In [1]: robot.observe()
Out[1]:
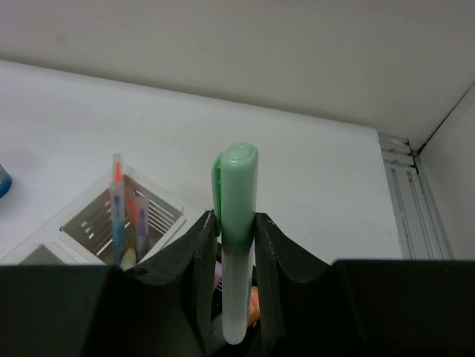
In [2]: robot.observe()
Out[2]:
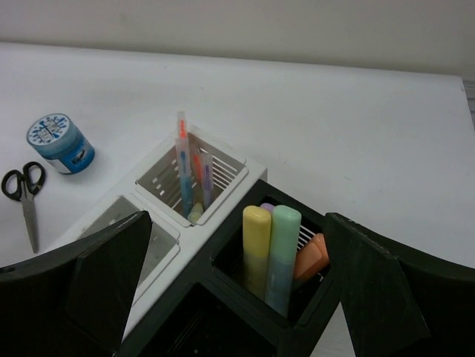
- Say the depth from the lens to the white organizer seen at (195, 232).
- 241mm
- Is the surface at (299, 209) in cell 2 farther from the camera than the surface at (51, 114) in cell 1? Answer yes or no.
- no
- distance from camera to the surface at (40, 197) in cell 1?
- 406mm
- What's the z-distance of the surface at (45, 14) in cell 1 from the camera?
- 497mm
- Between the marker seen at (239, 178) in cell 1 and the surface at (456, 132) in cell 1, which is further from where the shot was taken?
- the surface at (456, 132) in cell 1
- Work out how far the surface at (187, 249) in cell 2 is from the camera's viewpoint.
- 233mm
